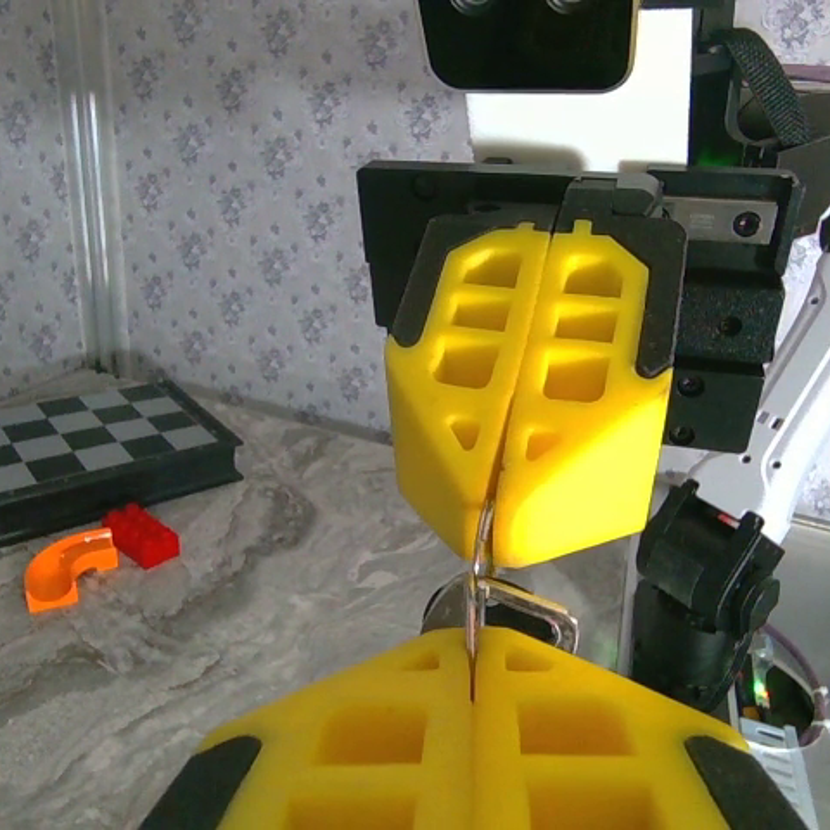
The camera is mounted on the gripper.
### Which half of the picture would contain the orange curved block at (68, 571), right or left, after a flip that keeps the top and bottom edges where they are?
right

### If this photo were rotated 90 degrees clockwise, would the red brick at (140, 533) end up nearer the bottom or top?
top

### If the hand sits mid-frame, which side of it, left or right, has more room to spare because of the red brick at (140, 533)?
right

### If only the left half of the picture were kept, would the orange curved block at (68, 571) be cropped out?
no

### Trimming one side off the image so that the part of the chessboard at (54, 459) is cut out, which side goes, the left or right?
left

